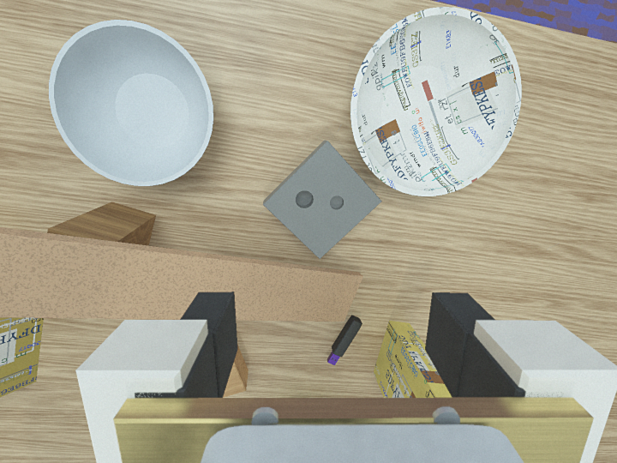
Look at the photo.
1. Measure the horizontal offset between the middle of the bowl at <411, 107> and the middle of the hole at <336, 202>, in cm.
Approx. 9.8 cm.
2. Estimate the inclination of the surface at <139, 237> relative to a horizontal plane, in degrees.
Approx. 90 degrees.
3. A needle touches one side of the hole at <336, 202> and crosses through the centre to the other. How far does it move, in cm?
Approx. 1.1 cm.
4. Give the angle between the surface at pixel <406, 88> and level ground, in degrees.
Approx. 0 degrees.
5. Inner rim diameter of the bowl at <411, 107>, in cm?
Approx. 11.8 cm.
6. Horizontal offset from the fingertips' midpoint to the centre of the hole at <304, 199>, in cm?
Approx. 1.2 cm.
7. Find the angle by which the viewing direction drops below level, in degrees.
Approx. 72 degrees.
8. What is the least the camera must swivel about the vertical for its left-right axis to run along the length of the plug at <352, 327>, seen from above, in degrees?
Approx. 62 degrees.
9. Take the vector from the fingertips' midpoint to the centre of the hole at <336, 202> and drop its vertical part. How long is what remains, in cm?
Approx. 3.2 cm.
